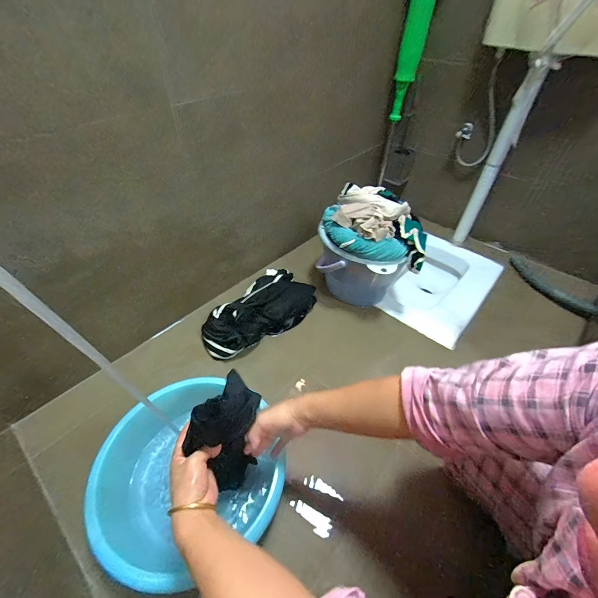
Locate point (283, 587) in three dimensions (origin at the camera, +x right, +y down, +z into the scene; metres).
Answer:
(-0.016, 0.283, 0.298)

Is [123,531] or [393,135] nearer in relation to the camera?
[123,531]

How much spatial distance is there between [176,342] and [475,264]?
117.7 cm

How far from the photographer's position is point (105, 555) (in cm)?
46.0

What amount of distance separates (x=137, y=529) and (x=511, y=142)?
1.46 meters

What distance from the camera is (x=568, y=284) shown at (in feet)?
3.51

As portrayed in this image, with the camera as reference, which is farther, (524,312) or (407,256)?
(524,312)

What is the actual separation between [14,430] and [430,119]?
58.10 inches

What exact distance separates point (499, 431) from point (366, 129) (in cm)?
120.7

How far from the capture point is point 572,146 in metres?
1.01

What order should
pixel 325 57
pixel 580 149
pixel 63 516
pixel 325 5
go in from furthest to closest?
pixel 580 149, pixel 325 57, pixel 325 5, pixel 63 516

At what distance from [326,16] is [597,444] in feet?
2.98

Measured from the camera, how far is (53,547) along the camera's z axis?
1.787 ft

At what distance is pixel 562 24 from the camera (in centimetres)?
74.4

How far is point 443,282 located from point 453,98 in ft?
2.18

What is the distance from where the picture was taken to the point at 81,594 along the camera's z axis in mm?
513

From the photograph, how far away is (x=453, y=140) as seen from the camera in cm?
109.8

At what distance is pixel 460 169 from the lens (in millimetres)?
1156

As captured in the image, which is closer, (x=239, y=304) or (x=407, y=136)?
(x=239, y=304)

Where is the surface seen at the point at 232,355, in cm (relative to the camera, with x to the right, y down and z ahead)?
(-18.7, 15.9, 85.4)

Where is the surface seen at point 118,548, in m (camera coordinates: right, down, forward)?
(-0.281, 0.389, 0.472)

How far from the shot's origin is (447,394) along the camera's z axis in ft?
1.10

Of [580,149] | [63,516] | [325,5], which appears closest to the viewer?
[63,516]
